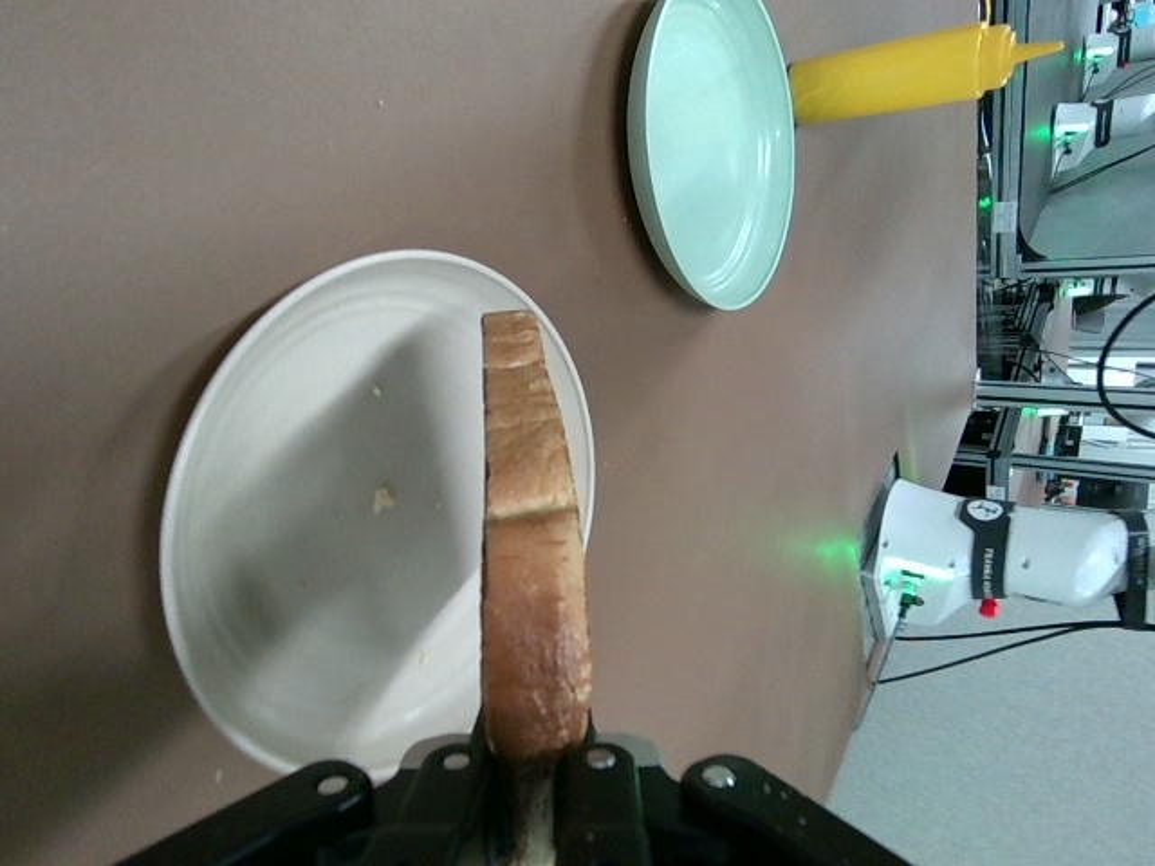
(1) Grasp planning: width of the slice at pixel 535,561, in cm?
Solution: 1.6 cm
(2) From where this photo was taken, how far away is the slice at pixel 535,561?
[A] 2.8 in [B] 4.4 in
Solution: [B]
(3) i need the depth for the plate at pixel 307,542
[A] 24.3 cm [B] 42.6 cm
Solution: [A]
